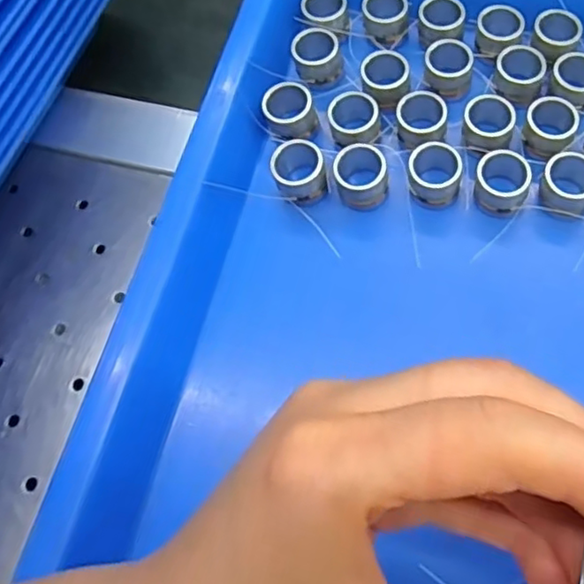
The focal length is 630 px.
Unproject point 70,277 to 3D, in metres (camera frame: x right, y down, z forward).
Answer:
(-0.101, -0.011, 0.325)

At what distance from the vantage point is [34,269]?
1.085 feet

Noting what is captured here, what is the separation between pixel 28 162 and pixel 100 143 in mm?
35

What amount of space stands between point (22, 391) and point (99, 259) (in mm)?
63

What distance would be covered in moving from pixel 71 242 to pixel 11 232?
0.031 m

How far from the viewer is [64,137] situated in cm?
35.6

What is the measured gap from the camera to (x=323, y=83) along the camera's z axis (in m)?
0.322

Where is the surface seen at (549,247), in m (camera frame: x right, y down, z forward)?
(0.126, -0.022, 0.296)

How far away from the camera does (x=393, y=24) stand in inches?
12.38

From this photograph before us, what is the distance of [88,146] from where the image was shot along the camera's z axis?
1.166 feet

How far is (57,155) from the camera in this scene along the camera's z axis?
352mm

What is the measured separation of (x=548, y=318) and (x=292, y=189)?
0.453 ft

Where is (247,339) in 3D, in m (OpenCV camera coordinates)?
(-0.017, 0.018, 0.296)

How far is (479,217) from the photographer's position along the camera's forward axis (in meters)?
0.301

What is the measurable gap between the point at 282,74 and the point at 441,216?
0.109 m

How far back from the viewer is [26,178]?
0.348 metres

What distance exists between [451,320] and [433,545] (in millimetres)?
99

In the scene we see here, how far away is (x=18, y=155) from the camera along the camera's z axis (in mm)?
351
